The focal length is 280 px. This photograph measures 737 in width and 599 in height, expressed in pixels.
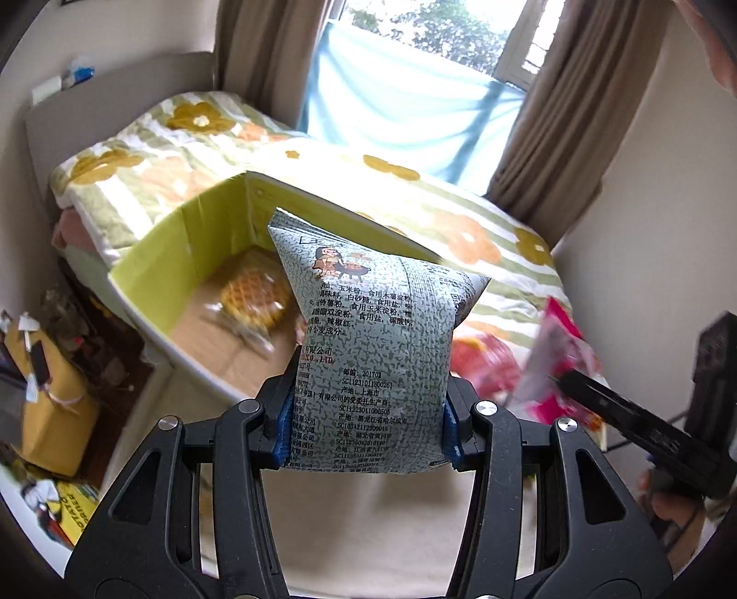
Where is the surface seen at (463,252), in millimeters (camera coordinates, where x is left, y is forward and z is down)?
(-325, 927, -97)

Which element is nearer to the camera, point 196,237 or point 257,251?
point 196,237

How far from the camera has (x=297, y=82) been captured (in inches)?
45.51

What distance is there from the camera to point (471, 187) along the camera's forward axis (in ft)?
4.85

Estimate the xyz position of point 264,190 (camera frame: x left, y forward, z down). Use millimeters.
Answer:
(147, 371, -128)

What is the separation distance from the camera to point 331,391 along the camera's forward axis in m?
0.08

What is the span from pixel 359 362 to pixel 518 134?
1.40 m

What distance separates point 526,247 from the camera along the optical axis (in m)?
1.09

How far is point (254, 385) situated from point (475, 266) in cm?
79.7

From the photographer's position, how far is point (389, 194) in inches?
40.24

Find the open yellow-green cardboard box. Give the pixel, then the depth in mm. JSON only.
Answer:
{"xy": [220, 240], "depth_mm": 369}

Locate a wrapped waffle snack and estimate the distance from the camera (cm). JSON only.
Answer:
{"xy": [253, 302], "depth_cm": 33.9}

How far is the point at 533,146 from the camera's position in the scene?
1056 millimetres

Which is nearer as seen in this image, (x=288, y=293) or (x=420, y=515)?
(x=420, y=515)

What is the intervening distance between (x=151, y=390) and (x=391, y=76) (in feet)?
5.00

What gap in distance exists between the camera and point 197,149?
2.663ft

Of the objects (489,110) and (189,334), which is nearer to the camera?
(189,334)

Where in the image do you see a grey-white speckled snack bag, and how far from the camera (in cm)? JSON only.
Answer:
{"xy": [376, 349], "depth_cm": 8.4}

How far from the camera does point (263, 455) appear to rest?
62mm

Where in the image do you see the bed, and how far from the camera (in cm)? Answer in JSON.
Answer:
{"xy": [461, 221], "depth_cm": 104.4}

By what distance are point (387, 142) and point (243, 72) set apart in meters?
0.89
